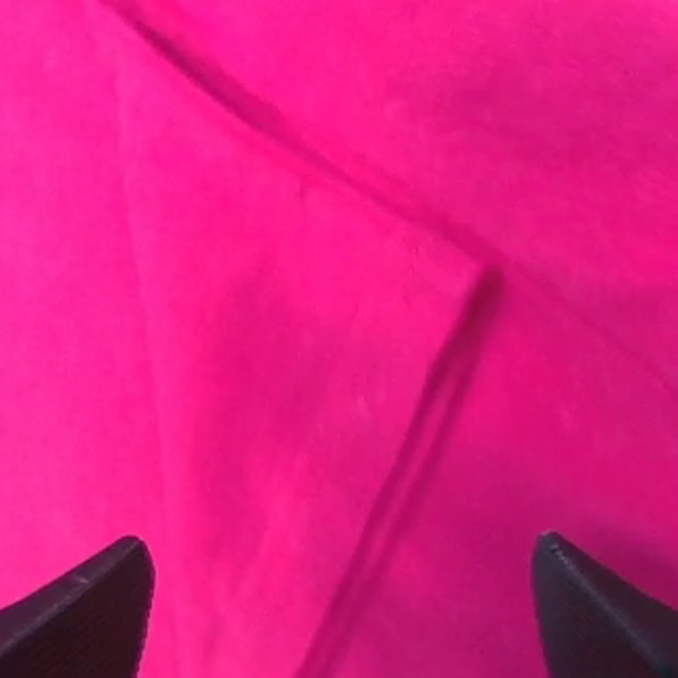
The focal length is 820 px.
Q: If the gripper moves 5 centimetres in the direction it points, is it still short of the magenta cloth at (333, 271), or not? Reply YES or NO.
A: YES
